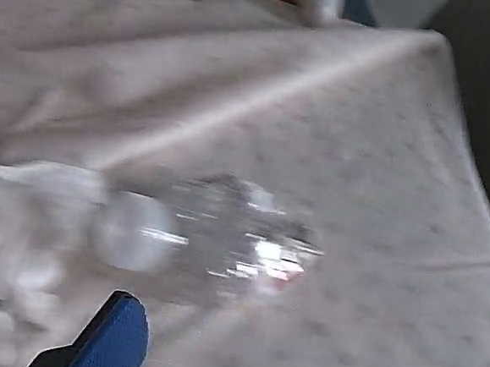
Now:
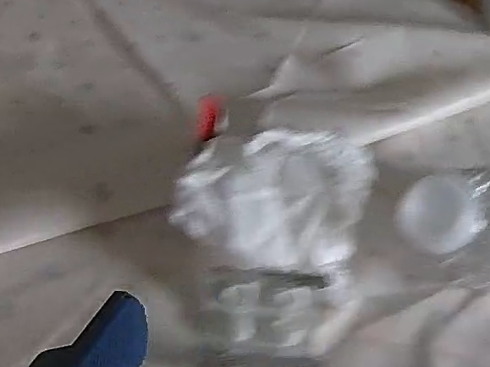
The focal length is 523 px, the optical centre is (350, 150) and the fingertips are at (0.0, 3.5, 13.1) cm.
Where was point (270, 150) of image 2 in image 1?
out of view
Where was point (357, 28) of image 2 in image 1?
[135, 45]
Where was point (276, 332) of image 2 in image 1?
out of view
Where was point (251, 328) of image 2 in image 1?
out of view
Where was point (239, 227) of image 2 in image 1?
out of view
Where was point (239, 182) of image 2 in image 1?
out of view
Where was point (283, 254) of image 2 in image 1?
out of view
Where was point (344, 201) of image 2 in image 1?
[57, 226]
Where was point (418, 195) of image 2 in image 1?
[117, 214]
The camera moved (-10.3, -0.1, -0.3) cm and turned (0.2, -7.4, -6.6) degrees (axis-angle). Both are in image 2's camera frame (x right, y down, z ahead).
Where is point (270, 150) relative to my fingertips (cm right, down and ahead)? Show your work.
Match in image 1: out of view, so can't triangulate
Depth: about 20.1 cm
Right of the camera = (x - centre x) * depth / focal length = (270 - 350) * 20.1 / 523 = -3.1 cm
Down from the camera = (y - centre y) * depth / focal length = (150 - 150) * 20.1 / 523 = 0.0 cm
From the fingertips = (right, down, depth) - fingertips = (-3.1, 0.0, 20.1) - (0.0, 3.5, 13.1) = (-3.1, -3.5, 7.0) cm
Between the fingers? no
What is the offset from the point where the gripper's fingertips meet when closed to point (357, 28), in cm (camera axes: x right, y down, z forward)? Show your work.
Match in image 1: (135, 45)
Lens distortion: too large to triangulate
Depth: about 34.4 cm
Right of the camera: about 0.5 cm
Down from the camera: about -8.2 cm
From the fingertips = (right, down, depth) - fingertips = (0.5, -8.2, 34.4) - (0.0, 3.5, 13.1) = (0.5, -11.7, 21.3) cm
Between the fingers? no
